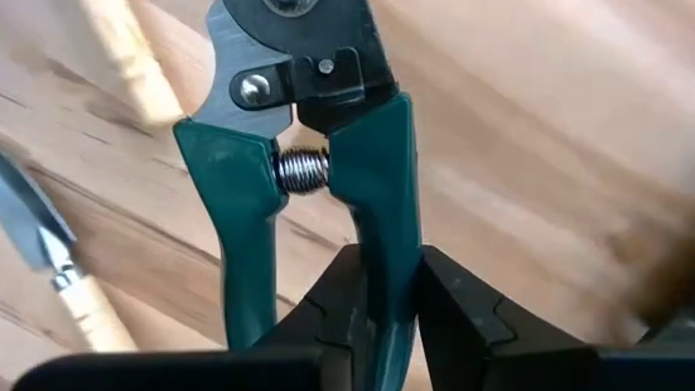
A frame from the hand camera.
What is the distance between the camera and the shears at column 386, row 260? Answer: about 9cm
What is the depth value of the spot at pixel column 574, row 187? Answer: about 19cm
From the camera, how far is the spot at pixel column 4, row 153? Answer: about 20cm
What's the distance from my viewpoint to the spot at pixel column 477, row 85? Answer: about 18cm
What distance is the spot at pixel column 671, row 71 from the camera at? Answer: about 17cm
The spot at pixel column 32, row 57 is how far from the camera? Answer: about 18cm
